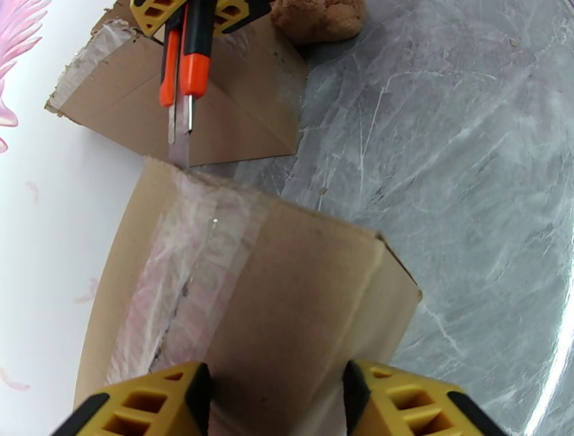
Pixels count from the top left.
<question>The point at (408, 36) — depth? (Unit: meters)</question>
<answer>0.273</answer>
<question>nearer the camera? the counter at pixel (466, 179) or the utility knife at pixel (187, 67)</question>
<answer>utility knife</answer>
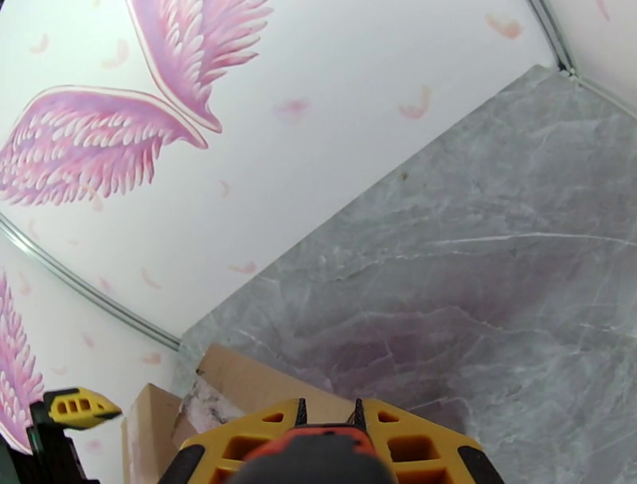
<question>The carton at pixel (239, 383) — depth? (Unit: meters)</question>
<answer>0.266</answer>
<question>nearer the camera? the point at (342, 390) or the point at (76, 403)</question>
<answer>point at (76, 403)</answer>
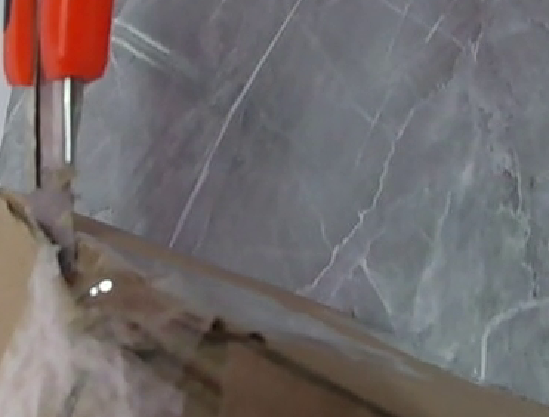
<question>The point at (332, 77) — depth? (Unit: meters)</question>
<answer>0.311</answer>
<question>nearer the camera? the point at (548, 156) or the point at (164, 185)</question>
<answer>point at (548, 156)</answer>
